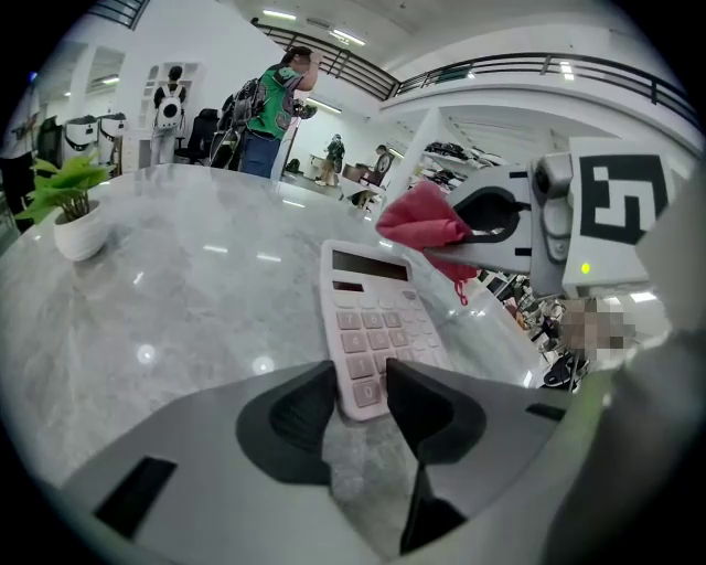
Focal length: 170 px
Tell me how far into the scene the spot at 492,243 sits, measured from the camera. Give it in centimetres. 10.9 centimetres from the camera.
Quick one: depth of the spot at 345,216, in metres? Close to 0.413 metres.
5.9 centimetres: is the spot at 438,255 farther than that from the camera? yes
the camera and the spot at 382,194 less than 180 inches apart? yes
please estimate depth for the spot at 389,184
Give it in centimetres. I'd say 250.8 centimetres.
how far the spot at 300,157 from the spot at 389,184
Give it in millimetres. Close to 3476 millimetres.
